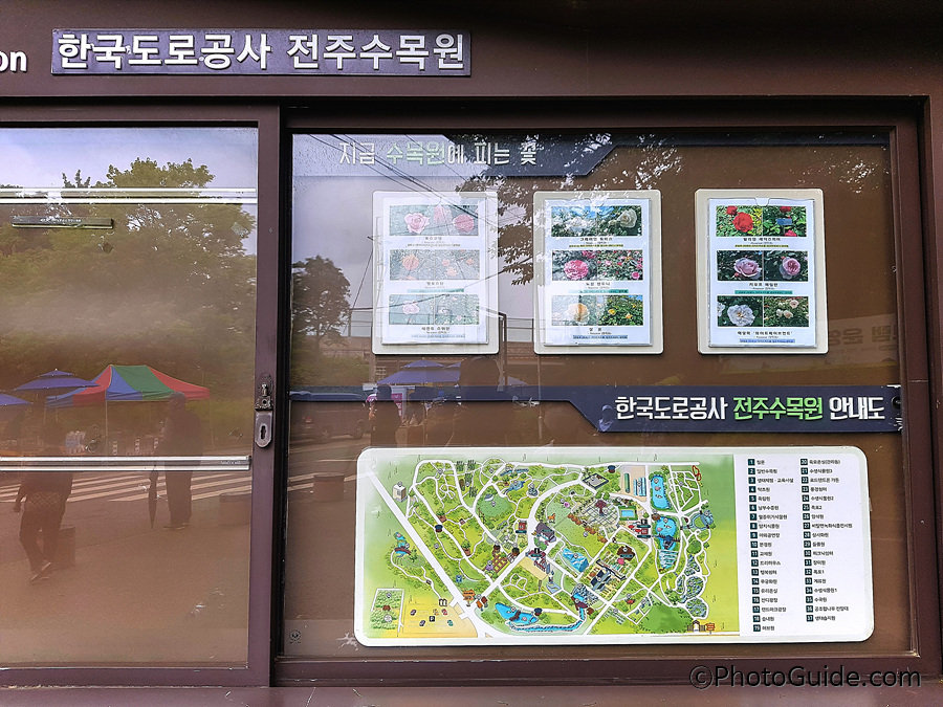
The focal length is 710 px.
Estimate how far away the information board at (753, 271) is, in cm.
144.0
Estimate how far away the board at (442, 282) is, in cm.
143.3
